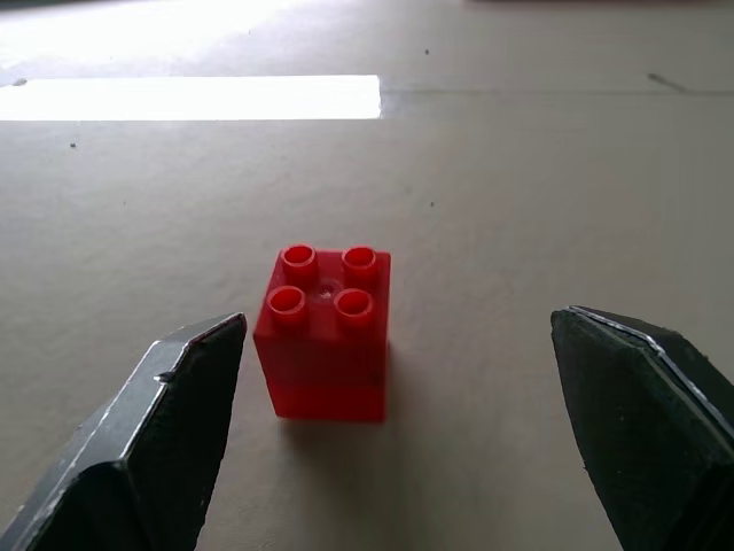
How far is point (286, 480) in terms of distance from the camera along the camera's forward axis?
120mm

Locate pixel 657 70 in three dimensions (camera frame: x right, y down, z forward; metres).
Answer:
(0.167, -0.116, 0.252)

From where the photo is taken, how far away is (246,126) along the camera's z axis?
0.799ft

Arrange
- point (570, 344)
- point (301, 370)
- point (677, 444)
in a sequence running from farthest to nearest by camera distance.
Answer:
point (301, 370) > point (570, 344) > point (677, 444)

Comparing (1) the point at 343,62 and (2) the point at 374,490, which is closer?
(2) the point at 374,490

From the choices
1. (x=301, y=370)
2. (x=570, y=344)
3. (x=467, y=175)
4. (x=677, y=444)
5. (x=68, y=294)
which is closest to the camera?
(x=677, y=444)

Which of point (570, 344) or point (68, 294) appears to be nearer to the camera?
point (570, 344)

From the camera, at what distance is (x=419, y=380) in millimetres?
137

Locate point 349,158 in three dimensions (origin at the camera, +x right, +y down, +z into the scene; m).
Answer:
(-0.005, -0.056, 0.217)

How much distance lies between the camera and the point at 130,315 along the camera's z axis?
0.532 feet

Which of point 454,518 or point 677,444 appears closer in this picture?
point 677,444

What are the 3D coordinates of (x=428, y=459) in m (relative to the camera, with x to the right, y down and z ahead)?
(0.018, 0.049, 0.121)

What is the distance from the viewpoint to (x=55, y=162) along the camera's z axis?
235mm

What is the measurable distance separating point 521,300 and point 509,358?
0.024 meters

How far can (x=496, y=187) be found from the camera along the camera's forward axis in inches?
7.65

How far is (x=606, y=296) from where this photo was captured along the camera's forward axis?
15.1 centimetres

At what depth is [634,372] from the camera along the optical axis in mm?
70

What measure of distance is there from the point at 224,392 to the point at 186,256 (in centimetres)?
10.8

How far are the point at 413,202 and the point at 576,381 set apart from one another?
11.8 cm

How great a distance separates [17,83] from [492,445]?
0.366 meters

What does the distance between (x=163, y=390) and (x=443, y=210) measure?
0.145 metres

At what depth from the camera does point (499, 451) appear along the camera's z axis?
0.120 m
